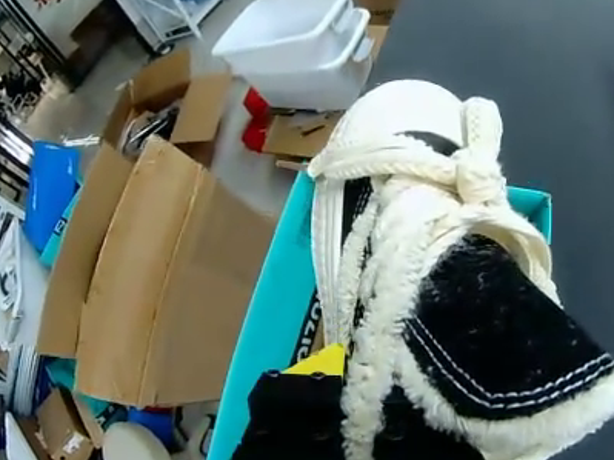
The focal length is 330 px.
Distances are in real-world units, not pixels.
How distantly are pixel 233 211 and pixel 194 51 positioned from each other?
230.0cm

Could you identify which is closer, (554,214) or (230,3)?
(554,214)

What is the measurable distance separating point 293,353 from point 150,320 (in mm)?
341

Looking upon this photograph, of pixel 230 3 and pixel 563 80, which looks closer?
pixel 563 80

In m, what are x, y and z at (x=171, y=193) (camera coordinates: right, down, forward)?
(-0.247, -0.065, 0.553)

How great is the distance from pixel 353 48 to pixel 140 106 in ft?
4.756

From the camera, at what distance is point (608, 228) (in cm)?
28.1

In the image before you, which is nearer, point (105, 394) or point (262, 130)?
point (105, 394)

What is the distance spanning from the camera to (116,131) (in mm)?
1502

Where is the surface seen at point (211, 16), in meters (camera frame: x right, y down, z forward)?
(-1.004, -2.024, 2.554)

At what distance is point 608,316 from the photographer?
0.812 feet

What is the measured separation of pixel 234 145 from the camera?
5.313 ft

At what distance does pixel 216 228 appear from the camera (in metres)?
0.657

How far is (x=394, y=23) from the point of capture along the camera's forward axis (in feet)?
1.824

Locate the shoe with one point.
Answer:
[456, 279]

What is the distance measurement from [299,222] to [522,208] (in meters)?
0.197

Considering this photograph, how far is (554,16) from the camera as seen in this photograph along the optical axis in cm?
43.4

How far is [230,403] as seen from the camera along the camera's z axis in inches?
9.30
